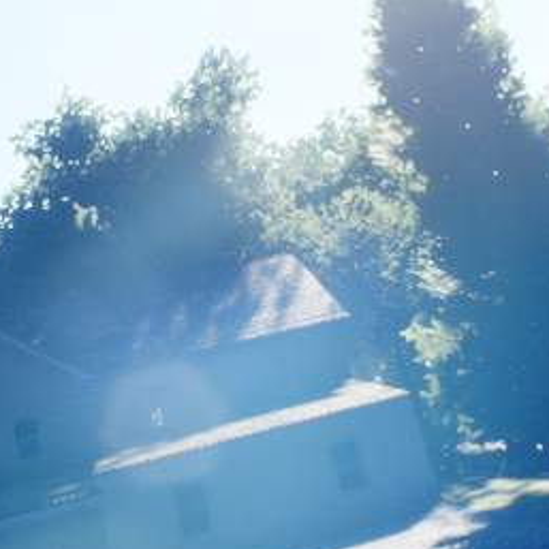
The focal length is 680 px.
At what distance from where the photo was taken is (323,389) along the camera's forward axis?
2629 centimetres

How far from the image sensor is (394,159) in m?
21.3

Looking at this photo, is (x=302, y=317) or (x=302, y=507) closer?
(x=302, y=507)

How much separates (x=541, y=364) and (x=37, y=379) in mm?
17577

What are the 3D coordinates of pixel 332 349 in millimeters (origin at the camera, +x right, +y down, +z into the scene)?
(2177, 3006, 27682)

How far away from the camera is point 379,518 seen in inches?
840

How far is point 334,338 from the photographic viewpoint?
91.3ft

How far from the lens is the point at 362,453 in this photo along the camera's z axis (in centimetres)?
2176

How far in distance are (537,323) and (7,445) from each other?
60.0 feet

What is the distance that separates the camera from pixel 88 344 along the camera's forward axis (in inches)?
1076

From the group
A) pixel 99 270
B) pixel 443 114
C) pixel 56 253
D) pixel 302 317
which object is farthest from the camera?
pixel 56 253

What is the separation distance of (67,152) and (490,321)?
33196 millimetres

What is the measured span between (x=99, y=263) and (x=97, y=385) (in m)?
11.1

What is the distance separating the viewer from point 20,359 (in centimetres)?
2517

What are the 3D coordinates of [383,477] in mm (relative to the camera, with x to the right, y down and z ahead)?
(3284, 6331, 21692)

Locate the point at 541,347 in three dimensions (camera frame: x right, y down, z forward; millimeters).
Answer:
(6262, 1736, 16898)

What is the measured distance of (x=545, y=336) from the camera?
1731 cm

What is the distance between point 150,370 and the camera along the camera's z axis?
26034mm

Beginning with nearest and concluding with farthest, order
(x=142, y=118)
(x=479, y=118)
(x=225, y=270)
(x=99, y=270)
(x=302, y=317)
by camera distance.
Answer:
(x=479, y=118) < (x=302, y=317) < (x=225, y=270) < (x=99, y=270) < (x=142, y=118)

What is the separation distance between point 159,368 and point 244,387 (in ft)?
11.2

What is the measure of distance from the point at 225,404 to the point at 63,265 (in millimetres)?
19727

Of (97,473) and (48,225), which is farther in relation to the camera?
(48,225)

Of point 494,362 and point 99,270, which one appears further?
point 99,270
